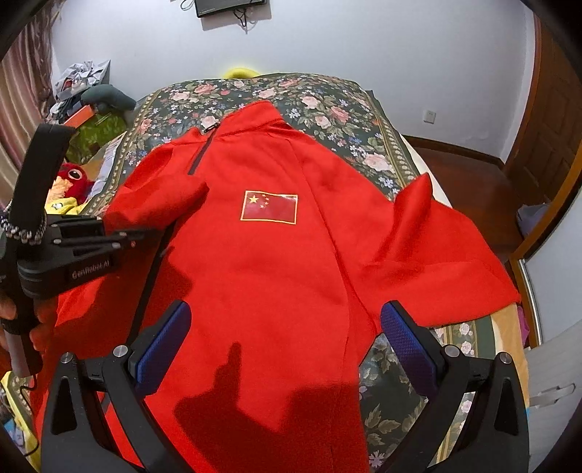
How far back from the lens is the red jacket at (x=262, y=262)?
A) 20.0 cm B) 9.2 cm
A)
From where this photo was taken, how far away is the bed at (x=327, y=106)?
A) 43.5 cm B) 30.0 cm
A)
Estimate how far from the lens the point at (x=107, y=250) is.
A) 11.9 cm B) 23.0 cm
A)
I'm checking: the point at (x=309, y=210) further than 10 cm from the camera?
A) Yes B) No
A)
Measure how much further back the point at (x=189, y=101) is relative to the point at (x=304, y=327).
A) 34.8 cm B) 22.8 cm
A)
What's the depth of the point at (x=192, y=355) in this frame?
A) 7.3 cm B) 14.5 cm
B)
